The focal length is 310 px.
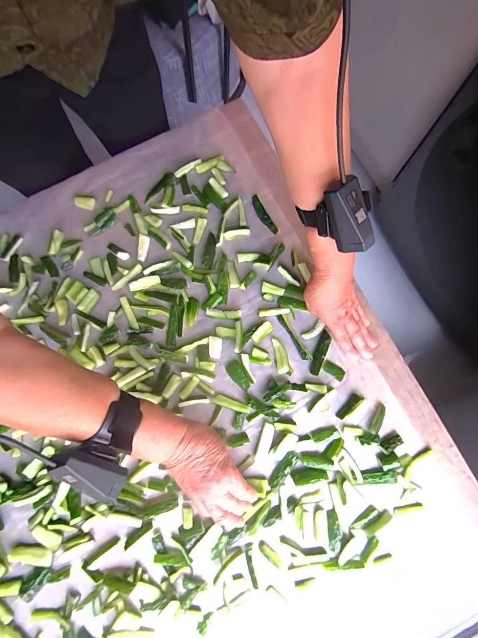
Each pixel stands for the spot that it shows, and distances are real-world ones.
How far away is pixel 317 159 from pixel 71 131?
47.7cm

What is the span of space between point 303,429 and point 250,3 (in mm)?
446

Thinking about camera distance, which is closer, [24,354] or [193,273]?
[24,354]

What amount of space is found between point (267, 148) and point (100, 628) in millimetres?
743

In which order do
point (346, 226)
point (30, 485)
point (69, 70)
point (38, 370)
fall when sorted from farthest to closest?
point (30, 485)
point (69, 70)
point (346, 226)
point (38, 370)

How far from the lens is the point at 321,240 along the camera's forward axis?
35.2cm

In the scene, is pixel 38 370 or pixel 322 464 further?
pixel 322 464

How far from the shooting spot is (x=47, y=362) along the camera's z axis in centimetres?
28.5

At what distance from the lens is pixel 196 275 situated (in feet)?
1.601

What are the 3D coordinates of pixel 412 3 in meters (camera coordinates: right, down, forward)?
(0.331, -0.600, 0.592)

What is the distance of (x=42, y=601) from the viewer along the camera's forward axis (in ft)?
1.357

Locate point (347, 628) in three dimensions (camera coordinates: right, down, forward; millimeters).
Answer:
(140, 400, 402)

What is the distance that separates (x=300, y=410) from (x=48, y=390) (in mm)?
322

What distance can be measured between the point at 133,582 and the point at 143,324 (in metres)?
0.344

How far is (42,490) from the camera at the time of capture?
1.415 ft

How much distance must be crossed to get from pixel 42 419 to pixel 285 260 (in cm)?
38.1

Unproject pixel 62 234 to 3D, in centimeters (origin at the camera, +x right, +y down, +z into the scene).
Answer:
(-28.8, -13.8, 50.8)

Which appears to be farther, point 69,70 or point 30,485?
point 30,485

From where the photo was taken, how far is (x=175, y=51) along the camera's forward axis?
0.746m

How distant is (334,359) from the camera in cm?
46.7

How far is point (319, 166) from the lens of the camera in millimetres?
294

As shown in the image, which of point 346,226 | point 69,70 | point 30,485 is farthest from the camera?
point 30,485

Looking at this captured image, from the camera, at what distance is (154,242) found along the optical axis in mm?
504
